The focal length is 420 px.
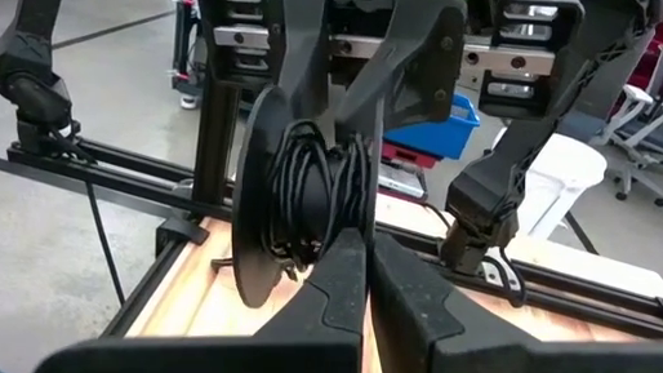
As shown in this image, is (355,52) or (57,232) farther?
(57,232)

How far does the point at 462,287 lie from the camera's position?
579 mm

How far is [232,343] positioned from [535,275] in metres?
0.665

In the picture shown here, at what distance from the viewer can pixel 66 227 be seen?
4.831 feet

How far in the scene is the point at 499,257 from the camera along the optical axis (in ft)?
1.960

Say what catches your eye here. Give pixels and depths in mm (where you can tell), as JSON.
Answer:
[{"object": "wound cord", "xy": [314, 189]}, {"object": "big flange", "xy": [256, 201], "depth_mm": 118}]

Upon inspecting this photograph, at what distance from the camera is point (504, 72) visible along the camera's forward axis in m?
0.192

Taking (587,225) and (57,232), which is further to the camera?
(587,225)

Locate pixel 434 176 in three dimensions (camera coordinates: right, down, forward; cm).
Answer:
(59.6, -6.1, 244.0)

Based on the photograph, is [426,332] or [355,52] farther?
[355,52]

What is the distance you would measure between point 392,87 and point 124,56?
317.2cm

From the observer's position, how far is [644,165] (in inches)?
129.19

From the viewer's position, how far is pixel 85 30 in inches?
119.34

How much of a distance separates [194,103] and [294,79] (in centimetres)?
246.9

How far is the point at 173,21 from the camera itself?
3.781 m

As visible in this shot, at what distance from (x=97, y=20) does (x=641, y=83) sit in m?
4.169

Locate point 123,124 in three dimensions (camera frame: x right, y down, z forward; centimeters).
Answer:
(-106.8, -31.7, 210.8)

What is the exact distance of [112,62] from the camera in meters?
2.717
